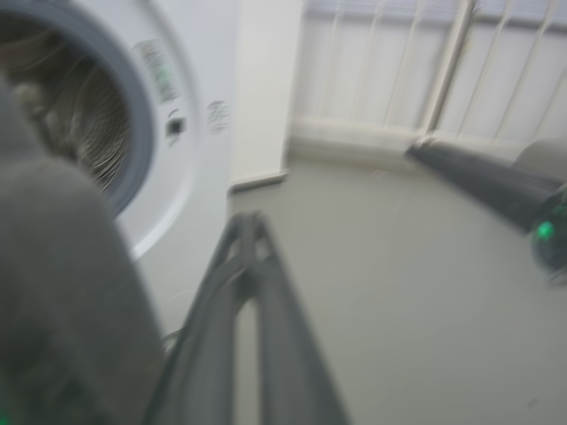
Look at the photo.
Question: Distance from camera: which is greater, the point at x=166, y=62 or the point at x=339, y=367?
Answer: point at x=339, y=367

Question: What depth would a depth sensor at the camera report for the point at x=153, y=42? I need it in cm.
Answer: 36.4

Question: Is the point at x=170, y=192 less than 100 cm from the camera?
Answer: yes

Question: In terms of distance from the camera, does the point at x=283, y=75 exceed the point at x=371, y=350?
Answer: yes

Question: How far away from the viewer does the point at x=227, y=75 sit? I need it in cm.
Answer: 42.8

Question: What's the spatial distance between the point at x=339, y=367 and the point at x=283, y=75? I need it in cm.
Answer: 106.4

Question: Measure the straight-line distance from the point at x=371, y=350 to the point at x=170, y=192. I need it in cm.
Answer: 57.5

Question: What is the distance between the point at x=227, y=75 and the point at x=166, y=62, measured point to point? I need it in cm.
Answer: 8.9

